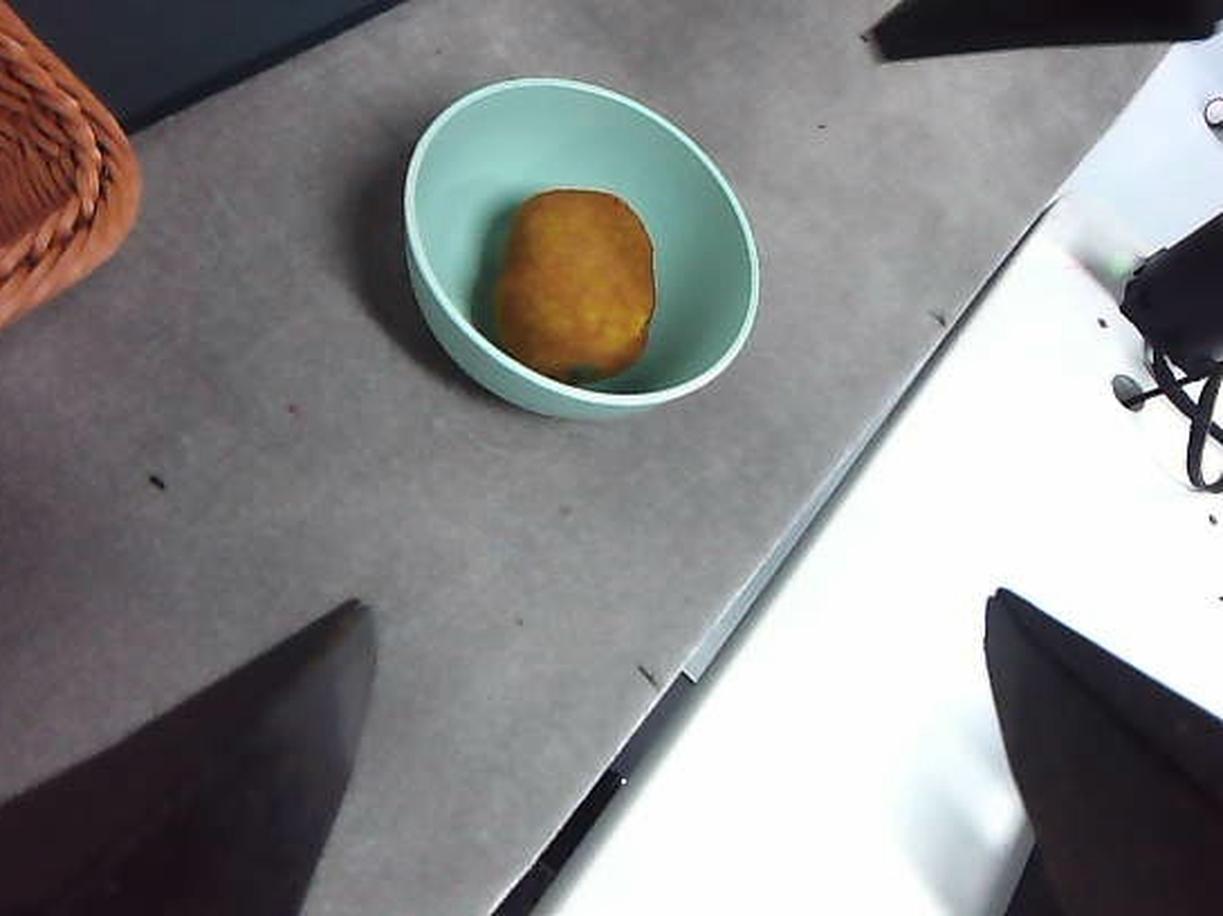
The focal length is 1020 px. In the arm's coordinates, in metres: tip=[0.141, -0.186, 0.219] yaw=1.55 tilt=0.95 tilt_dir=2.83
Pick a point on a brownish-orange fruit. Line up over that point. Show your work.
Brownish-orange fruit: at (573, 279)
Spot straight below the gripper: (417, 833)
Error right in the picture ≈ 0.021 m
Error up in the picture ≈ 0.160 m
Picture right, in the arm's axes = (cos(yaw), sin(yaw)) = (cos(1.55), sin(1.55)) = (0.021, 1.000)
Picture up, in the arm's axes = (-sin(yaw), cos(yaw)) = (-1.000, 0.021)
Move = error right * picture right + error up * picture up = 0.021 * (0.021, 1.000) + 0.160 * (-1.000, 0.021) = (-0.160, 0.024) m
Target = tip + move = (0.141, -0.186) + (-0.160, 0.024) = (-0.019, -0.162) m
Length of the move = sqrt((-0.160)^2 + 0.024^2) = 0.162 m
Lined up already (within 0.02 m)? 0.162 >= 0.02, so no
